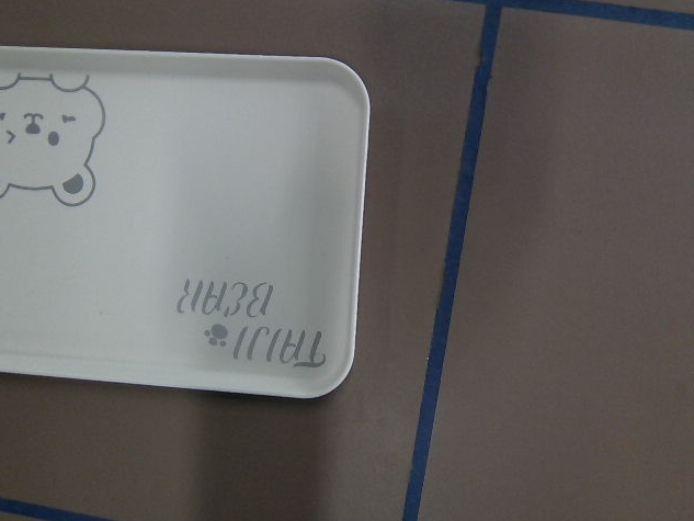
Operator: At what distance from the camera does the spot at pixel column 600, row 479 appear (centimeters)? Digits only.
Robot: 33.6
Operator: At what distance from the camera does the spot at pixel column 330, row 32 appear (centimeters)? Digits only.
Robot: 33.7
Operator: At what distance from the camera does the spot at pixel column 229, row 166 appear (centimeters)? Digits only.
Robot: 34.4
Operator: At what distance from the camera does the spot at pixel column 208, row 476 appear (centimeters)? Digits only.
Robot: 35.3
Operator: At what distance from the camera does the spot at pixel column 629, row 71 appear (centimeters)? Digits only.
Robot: 32.6
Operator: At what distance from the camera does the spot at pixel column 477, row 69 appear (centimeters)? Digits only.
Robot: 33.2
